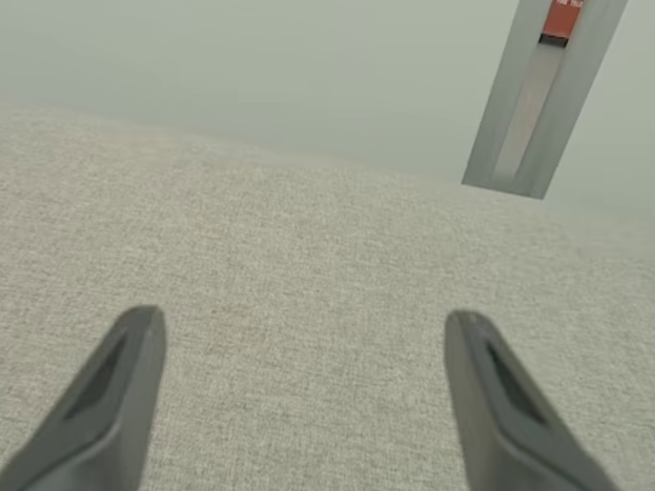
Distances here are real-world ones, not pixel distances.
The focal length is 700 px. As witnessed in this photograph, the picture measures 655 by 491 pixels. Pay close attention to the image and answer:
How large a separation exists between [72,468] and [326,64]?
702 millimetres

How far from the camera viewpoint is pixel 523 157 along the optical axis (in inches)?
31.27

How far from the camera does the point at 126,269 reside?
309 millimetres

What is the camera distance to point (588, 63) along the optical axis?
735mm

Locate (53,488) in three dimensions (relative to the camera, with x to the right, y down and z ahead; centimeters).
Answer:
(-2.9, 2.6, 7.0)

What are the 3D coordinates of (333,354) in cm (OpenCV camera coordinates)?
(0.3, 4.5, 28.6)

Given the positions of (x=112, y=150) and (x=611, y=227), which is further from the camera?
(x=611, y=227)

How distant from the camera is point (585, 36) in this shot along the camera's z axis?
0.720 m

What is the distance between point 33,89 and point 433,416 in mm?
650

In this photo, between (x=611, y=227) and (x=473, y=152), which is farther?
(x=473, y=152)

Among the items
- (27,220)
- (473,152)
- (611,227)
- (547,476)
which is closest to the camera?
(547,476)

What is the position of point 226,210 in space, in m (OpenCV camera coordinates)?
(-0.055, -0.019, 0.375)

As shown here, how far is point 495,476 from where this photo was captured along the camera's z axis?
81 mm

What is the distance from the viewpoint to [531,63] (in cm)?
74.1

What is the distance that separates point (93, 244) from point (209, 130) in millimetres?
470

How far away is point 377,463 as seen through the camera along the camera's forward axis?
24.2 cm

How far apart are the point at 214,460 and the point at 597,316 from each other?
0.212m

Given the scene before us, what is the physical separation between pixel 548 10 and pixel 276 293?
1.768 ft

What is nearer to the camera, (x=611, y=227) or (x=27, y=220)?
(x=27, y=220)

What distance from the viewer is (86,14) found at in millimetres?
714

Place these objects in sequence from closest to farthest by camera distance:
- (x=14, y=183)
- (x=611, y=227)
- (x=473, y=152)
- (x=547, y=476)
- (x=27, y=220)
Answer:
(x=547, y=476)
(x=27, y=220)
(x=14, y=183)
(x=611, y=227)
(x=473, y=152)

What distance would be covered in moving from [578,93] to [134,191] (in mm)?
540

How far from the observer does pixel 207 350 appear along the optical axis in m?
0.275
